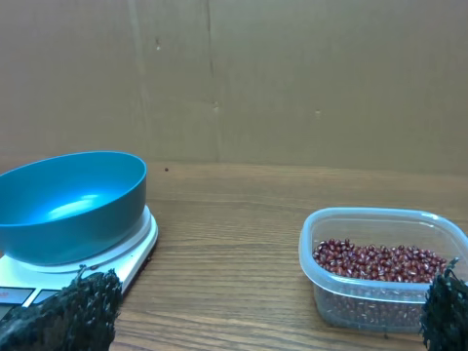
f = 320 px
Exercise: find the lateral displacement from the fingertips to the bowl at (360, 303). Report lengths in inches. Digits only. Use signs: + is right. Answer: 2.7
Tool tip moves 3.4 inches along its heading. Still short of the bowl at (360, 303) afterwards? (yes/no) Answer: Yes
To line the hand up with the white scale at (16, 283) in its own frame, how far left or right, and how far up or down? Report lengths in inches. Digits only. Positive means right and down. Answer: [-10.3, 6.2]
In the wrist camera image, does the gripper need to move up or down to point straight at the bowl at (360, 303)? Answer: down
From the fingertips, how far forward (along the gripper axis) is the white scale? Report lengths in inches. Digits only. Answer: 6.5
